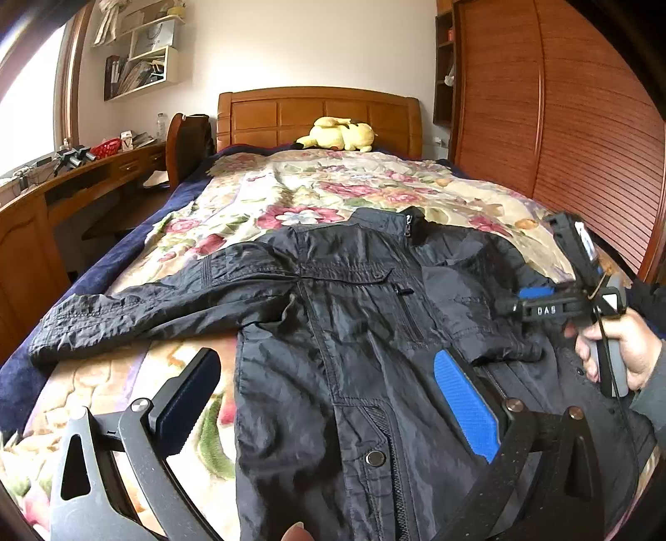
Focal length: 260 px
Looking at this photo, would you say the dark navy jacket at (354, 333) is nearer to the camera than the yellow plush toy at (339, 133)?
yes
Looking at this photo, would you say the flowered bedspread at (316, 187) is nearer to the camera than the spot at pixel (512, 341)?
no
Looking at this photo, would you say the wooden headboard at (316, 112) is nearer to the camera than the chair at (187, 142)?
no
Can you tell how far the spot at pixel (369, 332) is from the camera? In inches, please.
11.4 in
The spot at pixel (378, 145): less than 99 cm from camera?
no
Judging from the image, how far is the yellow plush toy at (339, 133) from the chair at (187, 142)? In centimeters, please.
85.7 cm
